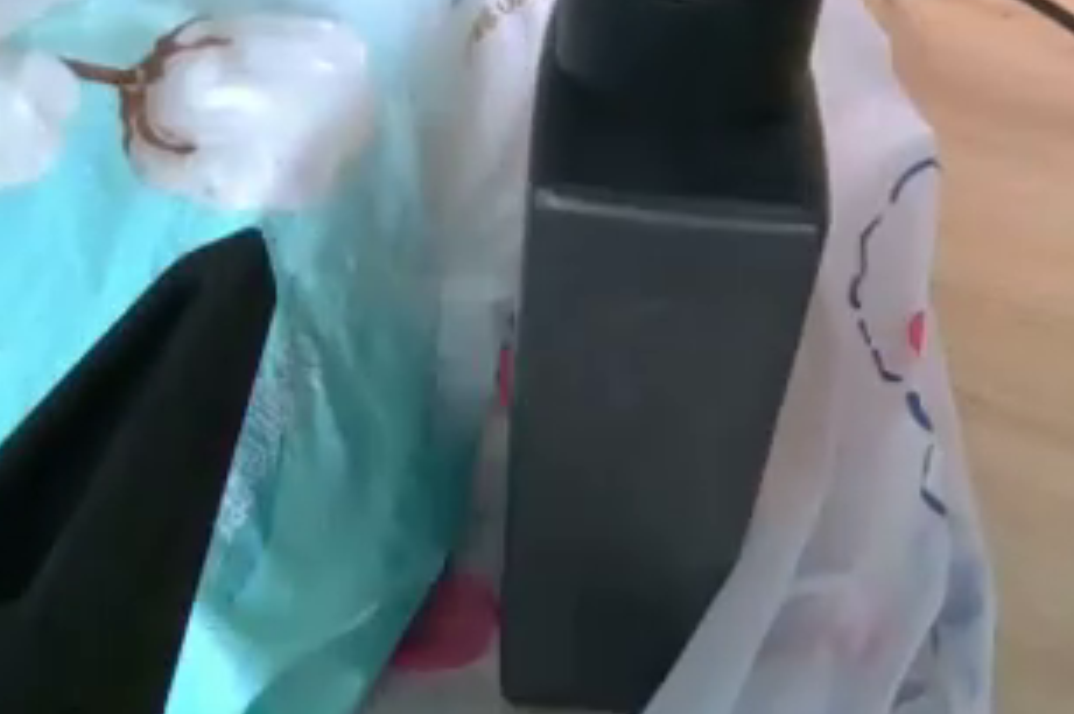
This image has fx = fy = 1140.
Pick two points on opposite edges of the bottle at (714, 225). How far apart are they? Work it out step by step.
Real span ≈ 3.1 cm
Endpoints: (525, 211), (825, 234)
Span in pixels = √((825 - 525)² + (234 - 211)²) = 301 px
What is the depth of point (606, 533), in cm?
15.0
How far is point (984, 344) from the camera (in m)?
0.273
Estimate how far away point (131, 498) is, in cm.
8.3
